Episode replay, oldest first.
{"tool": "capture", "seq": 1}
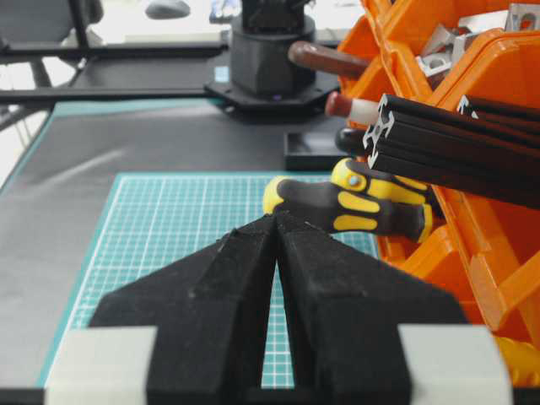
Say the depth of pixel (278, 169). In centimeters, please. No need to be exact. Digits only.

57

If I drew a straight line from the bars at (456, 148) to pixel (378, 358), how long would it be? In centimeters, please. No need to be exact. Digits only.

12

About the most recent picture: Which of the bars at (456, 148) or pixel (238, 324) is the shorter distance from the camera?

pixel (238, 324)

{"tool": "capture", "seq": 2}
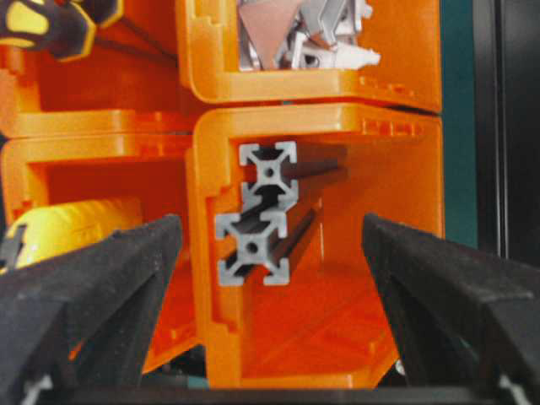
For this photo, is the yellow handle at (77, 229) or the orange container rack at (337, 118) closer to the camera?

orange container rack

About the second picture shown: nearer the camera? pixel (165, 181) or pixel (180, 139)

pixel (180, 139)

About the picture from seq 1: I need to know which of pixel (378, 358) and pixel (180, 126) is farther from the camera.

pixel (180, 126)

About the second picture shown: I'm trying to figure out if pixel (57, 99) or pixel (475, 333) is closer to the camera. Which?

pixel (475, 333)

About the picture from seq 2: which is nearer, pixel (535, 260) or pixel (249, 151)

pixel (249, 151)

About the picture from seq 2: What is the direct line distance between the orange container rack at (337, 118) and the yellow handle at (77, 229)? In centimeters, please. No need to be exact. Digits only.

12

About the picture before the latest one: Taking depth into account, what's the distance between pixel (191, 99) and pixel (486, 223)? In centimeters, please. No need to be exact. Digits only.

55

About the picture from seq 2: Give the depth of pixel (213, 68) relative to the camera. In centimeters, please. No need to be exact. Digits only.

19

